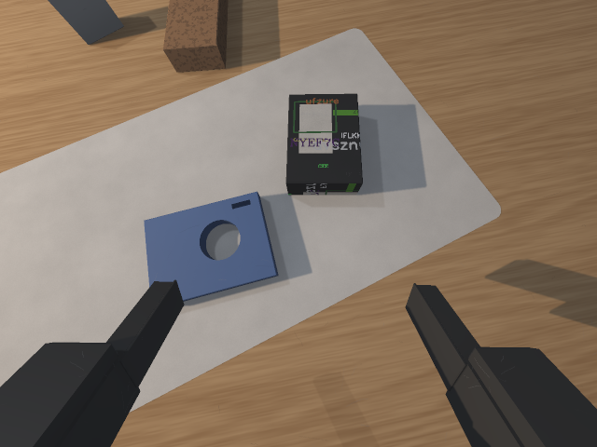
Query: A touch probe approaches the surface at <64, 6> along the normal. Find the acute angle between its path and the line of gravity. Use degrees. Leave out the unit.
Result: 90
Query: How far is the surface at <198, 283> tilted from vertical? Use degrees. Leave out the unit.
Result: 90
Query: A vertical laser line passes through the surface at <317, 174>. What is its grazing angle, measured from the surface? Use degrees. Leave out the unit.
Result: 90
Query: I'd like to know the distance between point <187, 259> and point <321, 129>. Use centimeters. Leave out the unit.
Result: 14
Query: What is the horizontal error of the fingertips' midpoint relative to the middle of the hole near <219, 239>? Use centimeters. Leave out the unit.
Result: 7
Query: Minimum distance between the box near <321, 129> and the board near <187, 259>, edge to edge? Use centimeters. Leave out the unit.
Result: 2
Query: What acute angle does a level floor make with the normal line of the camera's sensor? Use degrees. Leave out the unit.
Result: 75
